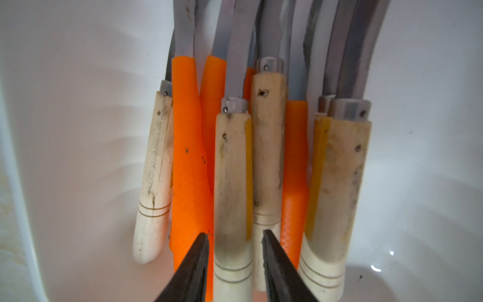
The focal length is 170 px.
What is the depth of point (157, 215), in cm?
13.0
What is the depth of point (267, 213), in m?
0.10
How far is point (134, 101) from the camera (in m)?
0.12
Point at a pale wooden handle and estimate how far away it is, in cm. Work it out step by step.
Position in the image: (155, 198)
Edge pixels: (145, 263), (170, 96)
Apparent size = sqrt((170 - 145)^2 + (263 - 96)^2) = 169 px
True size ≈ 12.7 cm
Depth = focal length * true size / apparent size = 170 * 12.7 / 169 = 12.8 cm
